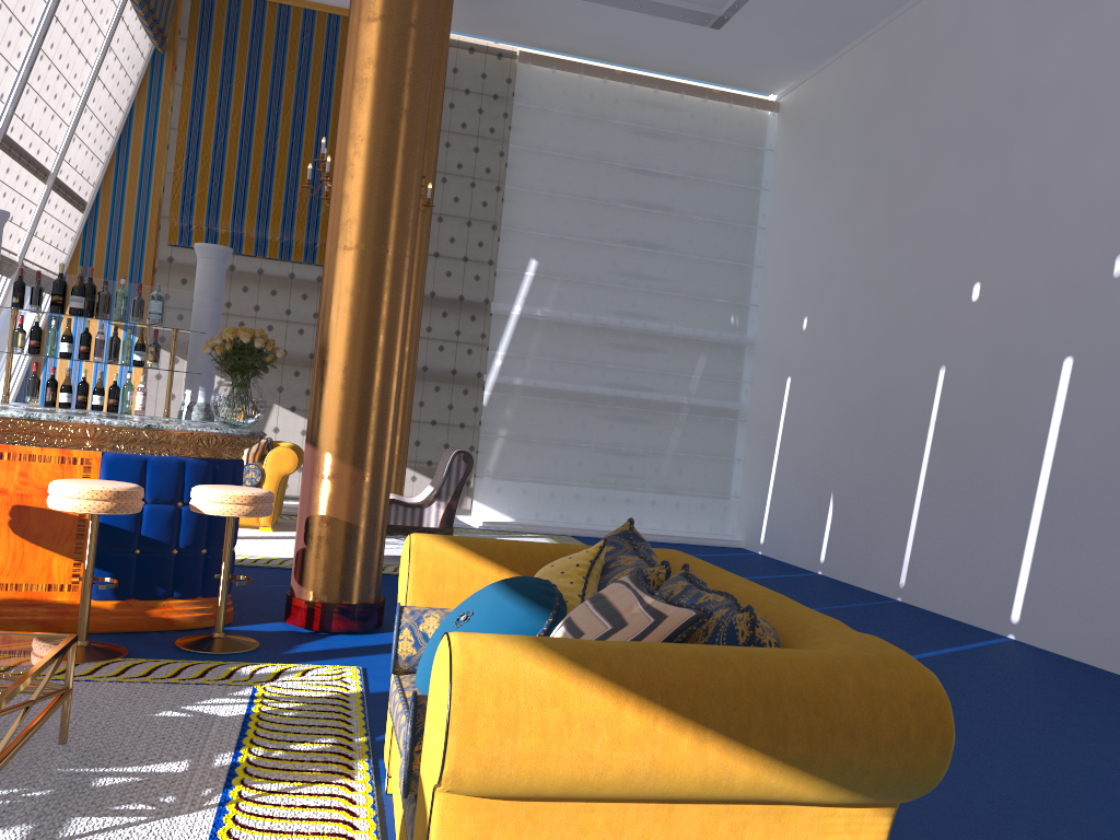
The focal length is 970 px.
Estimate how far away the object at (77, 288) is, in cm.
581.4
